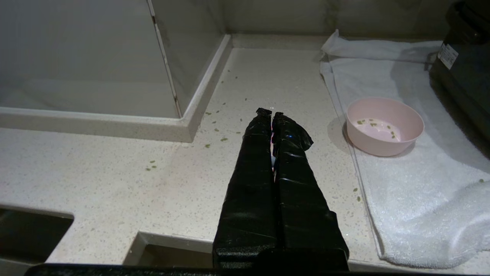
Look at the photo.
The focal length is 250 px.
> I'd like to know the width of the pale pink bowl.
Just about 0.121 meters.
